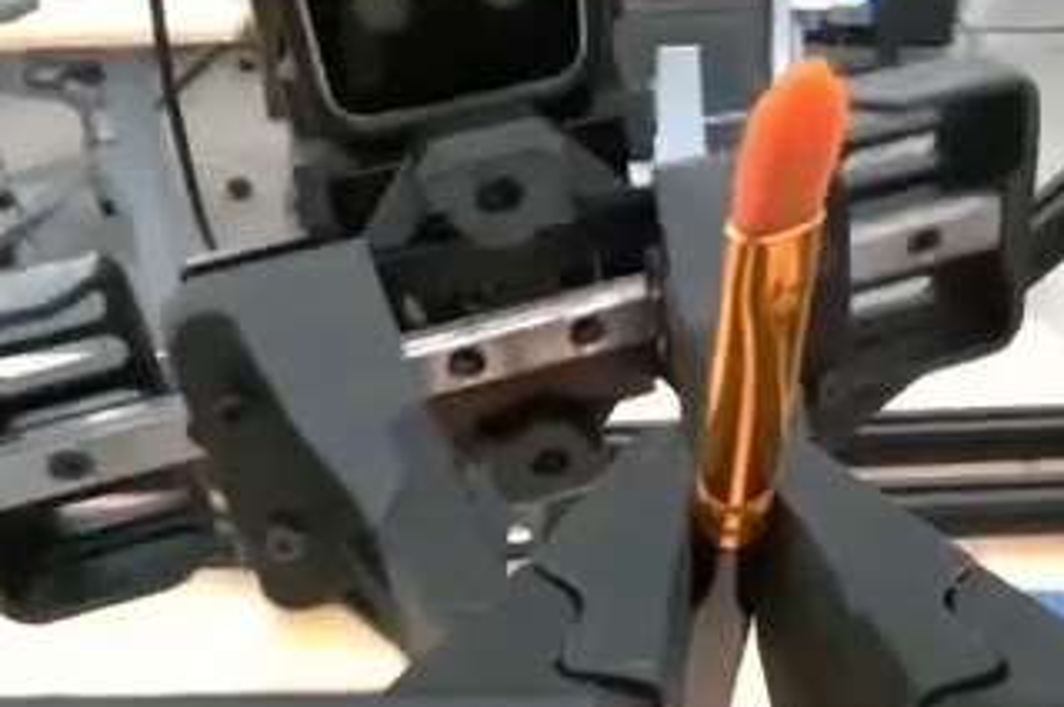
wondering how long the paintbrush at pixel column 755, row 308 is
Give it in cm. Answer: Around 4.0 centimetres.
